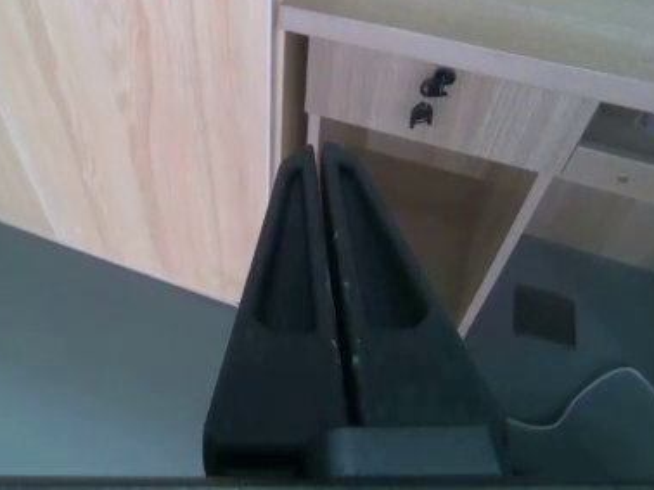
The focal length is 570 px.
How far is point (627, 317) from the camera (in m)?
1.01
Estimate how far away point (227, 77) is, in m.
0.59
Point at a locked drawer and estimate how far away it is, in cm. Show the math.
Location: (509, 123)
Endpoints: (308, 75), (576, 139)
Span in the image = sqrt((576 - 308)**2 + (139 - 75)**2) = 276 px
Real span ~ 25.7 cm
Distance = focal length * real span / span in the image = 570 * 25.7 / 276 = 53.1 cm
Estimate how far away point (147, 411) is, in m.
0.87
